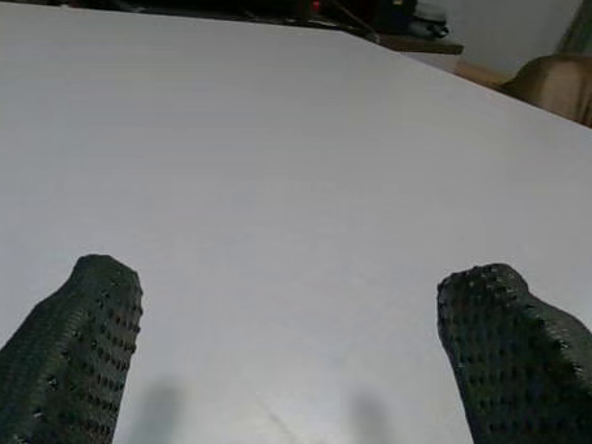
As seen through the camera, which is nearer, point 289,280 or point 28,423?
point 28,423

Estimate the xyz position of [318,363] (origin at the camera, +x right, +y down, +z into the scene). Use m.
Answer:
(0.007, 0.050, 0.188)

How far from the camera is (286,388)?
0.571ft

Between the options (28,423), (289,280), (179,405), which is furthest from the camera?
(289,280)

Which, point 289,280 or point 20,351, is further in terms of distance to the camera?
point 289,280

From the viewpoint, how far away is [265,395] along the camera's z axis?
0.169 m

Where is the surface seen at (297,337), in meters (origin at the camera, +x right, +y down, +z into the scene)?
(0.000, 0.043, 0.198)

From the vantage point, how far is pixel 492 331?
8.6 cm

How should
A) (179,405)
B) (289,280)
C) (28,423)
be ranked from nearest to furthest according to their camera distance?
(28,423)
(179,405)
(289,280)

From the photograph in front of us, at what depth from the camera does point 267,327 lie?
199 mm

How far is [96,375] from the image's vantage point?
7.4 centimetres

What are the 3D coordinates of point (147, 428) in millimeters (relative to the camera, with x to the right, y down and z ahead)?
(-42, 59, 147)

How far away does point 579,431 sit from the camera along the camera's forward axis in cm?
6.6

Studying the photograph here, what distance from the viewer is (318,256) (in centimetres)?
25.2

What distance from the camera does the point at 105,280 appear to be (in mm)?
82

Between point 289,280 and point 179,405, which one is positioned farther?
point 289,280

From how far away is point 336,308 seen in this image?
0.718ft

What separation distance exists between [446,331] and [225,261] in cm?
13.9

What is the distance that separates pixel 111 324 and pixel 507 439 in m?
0.062

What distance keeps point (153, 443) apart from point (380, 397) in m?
0.078

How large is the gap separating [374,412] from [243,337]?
51 millimetres

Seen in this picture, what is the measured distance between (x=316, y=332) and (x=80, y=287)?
0.135 meters

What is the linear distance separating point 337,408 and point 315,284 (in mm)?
68
